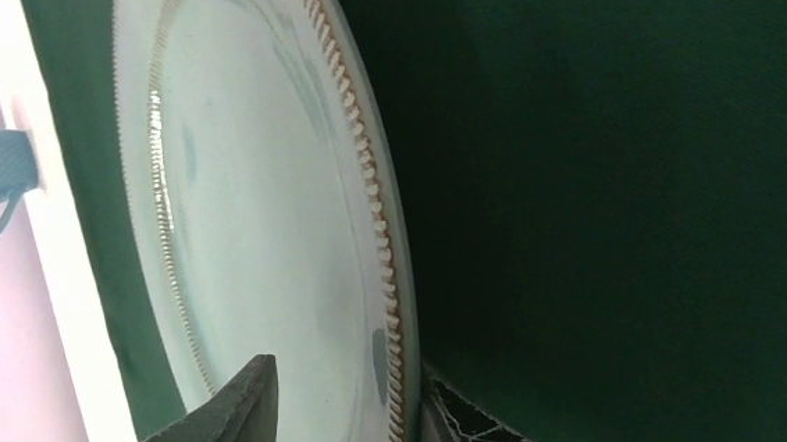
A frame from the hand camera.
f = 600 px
Does the gripper overshoot the plate near 266,214 with its fingertips when it advances 80 mm in its pointing direction?
Answer: Yes.
To place the green cloth near 659,120 at the plate near 266,214, which direction across the image would it travel, left or right?
Answer: Left.
The plate near 266,214 is where the green cloth near 659,120 needs to go. Does it have to move closer to the camera or farther from the camera?
Answer: Farther.
